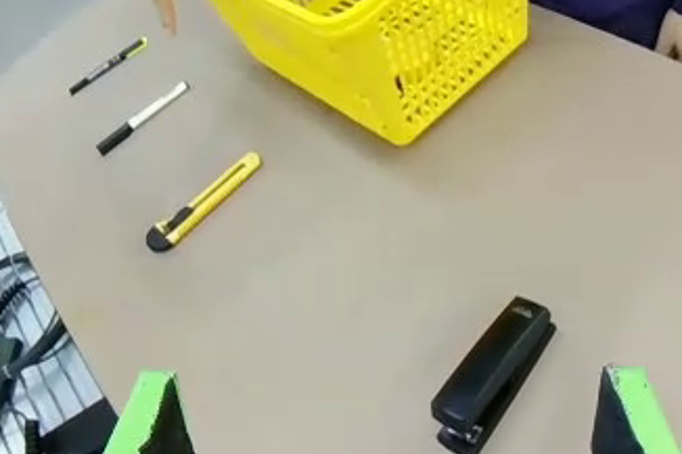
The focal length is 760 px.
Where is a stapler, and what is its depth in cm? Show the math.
Location: (492, 377)
Edge pixels: (444, 443), (537, 304)
Span in the image = √((537 - 444)² + (443 - 304)²) = 167 px
True span ≈ 11.9 cm
Depth = focal length · true span / span in the image = 760 · 11.9 / 167 = 54.2 cm
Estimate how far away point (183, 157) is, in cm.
82.6
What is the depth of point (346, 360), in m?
0.590
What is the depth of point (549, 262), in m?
0.593
